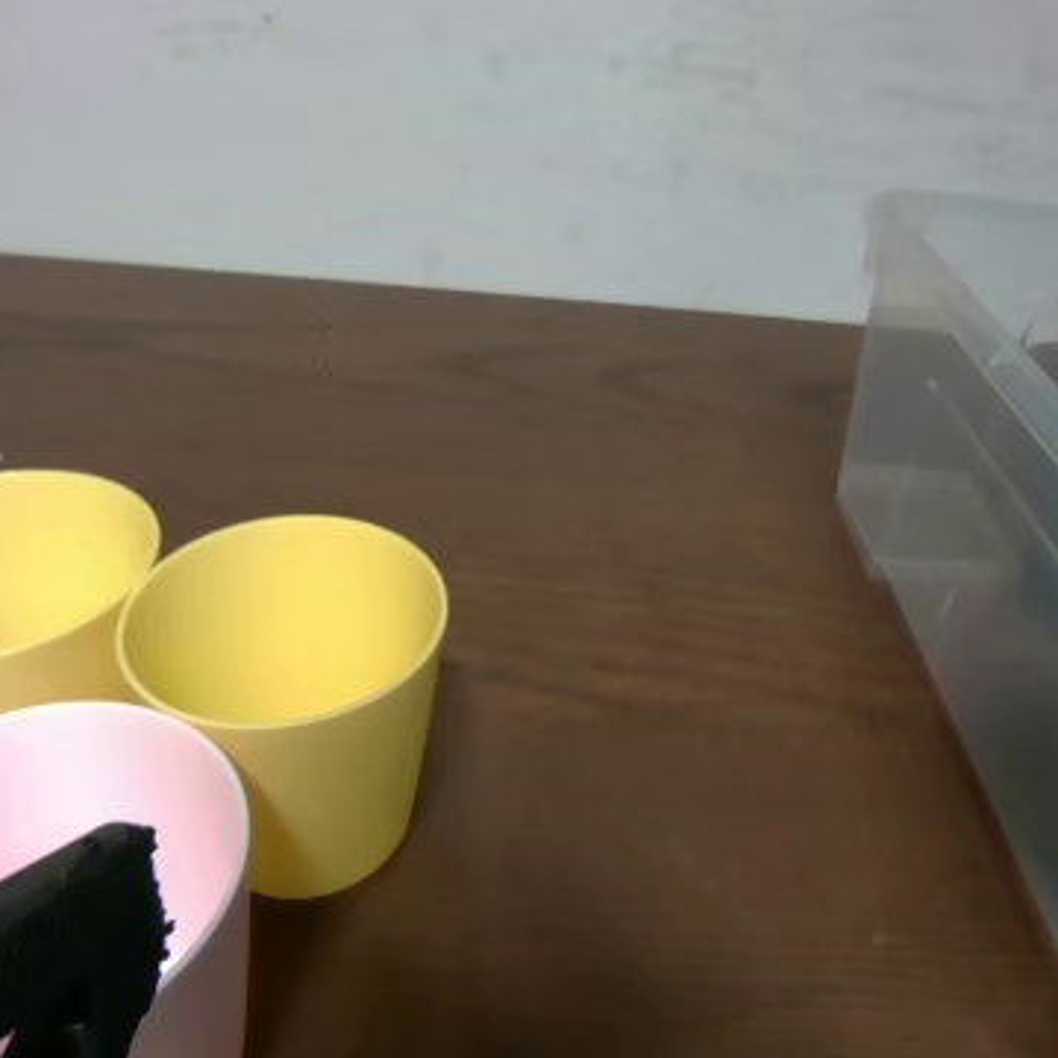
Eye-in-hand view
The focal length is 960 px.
For horizontal centring in the photo, must the yellow cup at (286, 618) travel left or right?
1. right
2. left
1
Hey, quick question: would the yellow cup be too wide for the gripper if the fingers open to 0.09 m?
1. Yes
2. No
2
